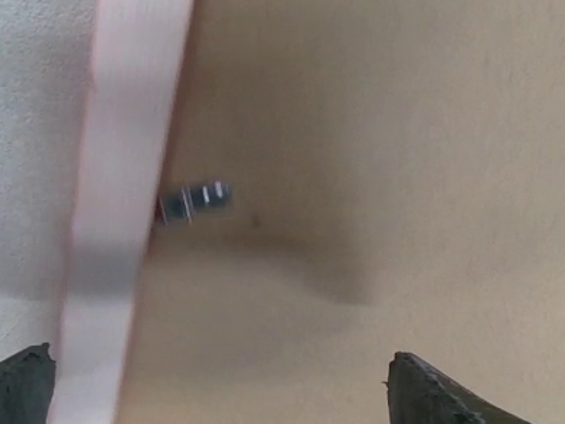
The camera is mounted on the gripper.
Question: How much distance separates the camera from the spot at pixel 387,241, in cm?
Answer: 16.4 centimeters

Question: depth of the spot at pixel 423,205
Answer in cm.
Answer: 15.9 centimeters

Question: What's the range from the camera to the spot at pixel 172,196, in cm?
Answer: 14.6 centimeters

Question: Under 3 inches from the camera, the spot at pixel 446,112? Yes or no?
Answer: no

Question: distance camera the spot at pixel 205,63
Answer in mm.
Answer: 131 millimeters

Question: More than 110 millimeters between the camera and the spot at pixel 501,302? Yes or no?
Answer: yes

